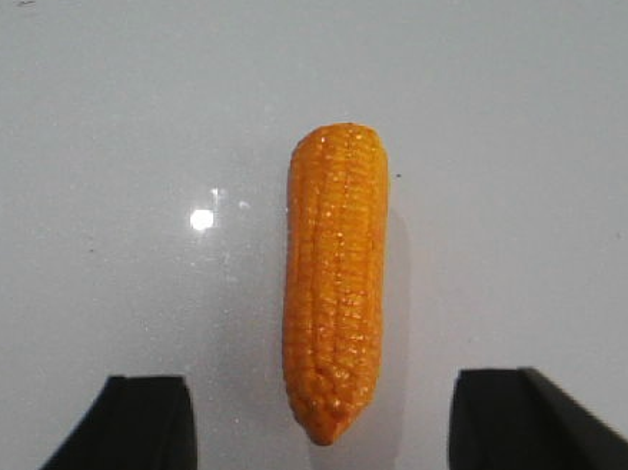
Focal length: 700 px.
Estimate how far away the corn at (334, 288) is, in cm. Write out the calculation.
True span ≈ 13.1 cm
Opposite edges: (329, 443), (340, 125)
Apparent span = sqrt((340 - 329)^2 + (443 - 125)^2) = 318 px
Depth = focal length * true span / apparent span = 700 * 13.1 / 318 = 28.8 cm
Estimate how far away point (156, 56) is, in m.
0.385
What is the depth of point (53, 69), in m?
0.384
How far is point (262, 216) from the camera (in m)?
0.332
